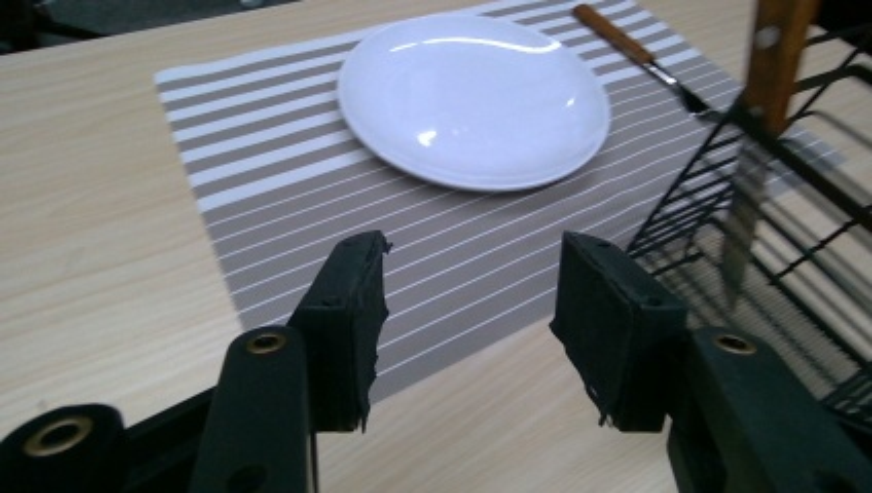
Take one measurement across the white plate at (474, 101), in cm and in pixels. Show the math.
Physical size: about 19.7 cm
Edge pixels: (340, 79), (607, 127)
Size in the image = sqrt((607 - 340)^2 + (127 - 79)^2) = 271 px
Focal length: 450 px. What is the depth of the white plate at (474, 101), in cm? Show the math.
Distance = focal length * physical size / size in the image = 450 * 19.7 / 271 = 32.7 cm
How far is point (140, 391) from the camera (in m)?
0.211
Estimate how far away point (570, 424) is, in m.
0.218
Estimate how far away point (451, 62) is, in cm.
36.9
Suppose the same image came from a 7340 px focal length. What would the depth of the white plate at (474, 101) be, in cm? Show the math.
Distance = focal length * physical size / size in the image = 7340 * 19.7 / 271 = 533.6 cm
